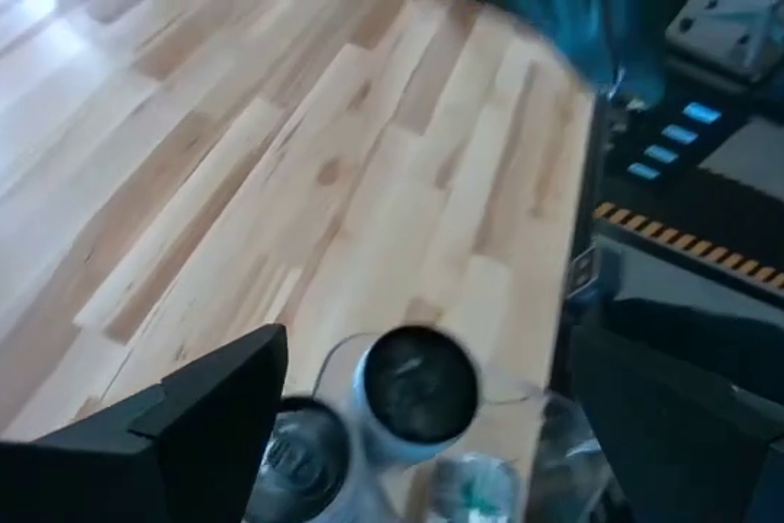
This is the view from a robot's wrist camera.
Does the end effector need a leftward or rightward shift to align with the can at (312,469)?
left
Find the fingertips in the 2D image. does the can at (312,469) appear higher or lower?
lower
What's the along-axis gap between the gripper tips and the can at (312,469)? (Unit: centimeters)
5.4
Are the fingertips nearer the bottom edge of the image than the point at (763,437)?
no
